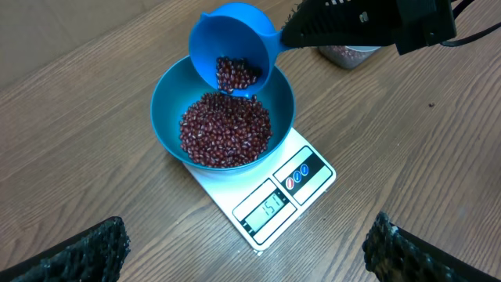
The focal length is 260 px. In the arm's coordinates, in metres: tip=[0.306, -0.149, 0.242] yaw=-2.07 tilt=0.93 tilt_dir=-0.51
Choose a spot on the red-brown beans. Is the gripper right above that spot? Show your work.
Red-brown beans: at (225, 133)
Where the gripper would land: (246, 258)
Offset right in the image ≈ -0.031 m
Offset up in the image ≈ 0.144 m
Image right, in the arm's axes = (cos(yaw), sin(yaw)) = (cos(-2.07), sin(-2.07)) = (-0.479, -0.878)
Image up, in the arm's axes = (-sin(yaw), cos(yaw)) = (0.878, -0.479)
Move = offset right × image right + offset up × image up = -0.031 × (-0.479, -0.878) + 0.144 × (0.878, -0.479) = (0.141, -0.042) m
Goal = tip + move = (0.306, -0.149) + (0.141, -0.042) = (0.447, -0.191) m
Distance to move = √(0.141² + (-0.042)²) = 0.147 m
Lined up (within 0.02 m)? 0.147 ≥ 0.02, so no
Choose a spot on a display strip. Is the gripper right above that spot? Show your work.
Display strip: at (270, 207)
Where the gripper would land: (246, 258)
Offset right in the image ≈ 0.030 m
Offset up in the image ≈ 0.061 m
Image right, in the arm's axes = (cos(yaw), sin(yaw)) = (cos(-2.07), sin(-2.07)) = (-0.479, -0.878)
Image up, in the arm's axes = (-sin(yaw), cos(yaw)) = (0.878, -0.479)
Move = offset right × image right + offset up × image up = 0.030 × (-0.479, -0.878) + 0.061 × (0.878, -0.479) = (0.039, -0.056) m
Goal = tip + move = (0.306, -0.149) + (0.039, -0.056) = (0.345, -0.205) m
Distance to move = √(0.039² + (-0.056)²) = 0.068 m
Lined up (within 0.02 m)? 0.068 ≥ 0.02, so no
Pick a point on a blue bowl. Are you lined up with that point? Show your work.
Blue bowl: at (165, 117)
Where the gripper would land: (246, 258)
Offset right in the image ≈ -0.104 m
Offset up in the image ≈ 0.155 m
Image right, in the arm's axes = (cos(yaw), sin(yaw)) = (cos(-2.07), sin(-2.07)) = (-0.479, -0.878)
Image up, in the arm's axes = (-sin(yaw), cos(yaw)) = (0.878, -0.479)
Move = offset right × image right + offset up × image up = -0.104 × (-0.479, -0.878) + 0.155 × (0.878, -0.479) = (0.186, 0.017) m
Goal = tip + move = (0.306, -0.149) + (0.186, 0.017) = (0.492, -0.132) m
Distance to move = √(0.186² + 0.017²) = 0.187 m
Lined up (within 0.02 m)? 0.187 ≥ 0.02, so no
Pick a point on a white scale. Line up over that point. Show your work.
White scale: at (317, 168)
Where the gripper would land: (246, 258)
Offset right in the image ≈ 0.095 m
Offset up in the image ≈ 0.116 m
Image right, in the arm's axes = (cos(yaw), sin(yaw)) = (cos(-2.07), sin(-2.07)) = (-0.479, -0.878)
Image up, in the arm's axes = (-sin(yaw), cos(yaw)) = (0.878, -0.479)
Move = offset right × image right + offset up × image up = 0.095 × (-0.479, -0.878) + 0.116 × (0.878, -0.479) = (0.056, -0.139) m
Goal = tip + move = (0.306, -0.149) + (0.056, -0.139) = (0.362, -0.288) m
Distance to move = √(0.056² + (-0.139)²) = 0.150 m
Already lined up (within 0.02 m)? 0.150 ≥ 0.02, so no
